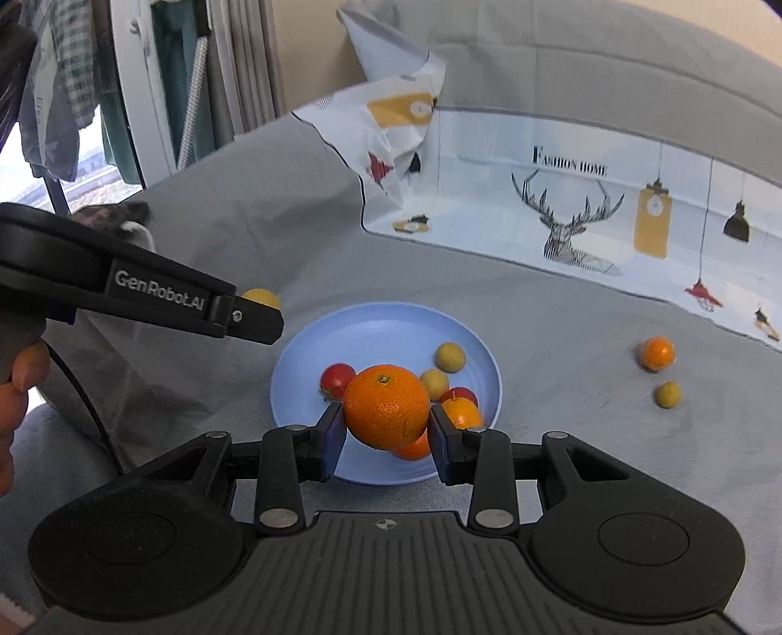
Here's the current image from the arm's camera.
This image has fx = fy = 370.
(1) From this view, does the orange at (x=384, y=402) appear wider than 65 mm?
(A) No
(B) Yes
Solution: (A)
(2) In camera depth, does carrying the orange at (x=384, y=402) to the light blue bowl at (x=362, y=336) take it farther from the lens or closer to the lens?
(A) closer
(B) farther
Solution: (B)
(3) To reach the small yellow fruit at (x=449, y=358), which is stationary, would the orange at (x=384, y=402) move closer to the camera or farther from the camera?
(A) farther
(B) closer
Solution: (A)
(4) Assess: is the small yellow fruit at (x=449, y=358) too wide for a finger spread of 40 mm?
(A) Yes
(B) No
Solution: (B)
